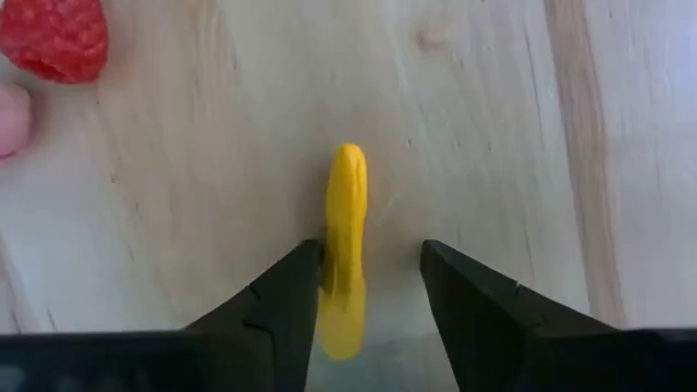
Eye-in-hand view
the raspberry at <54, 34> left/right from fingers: Left: 3.1in.
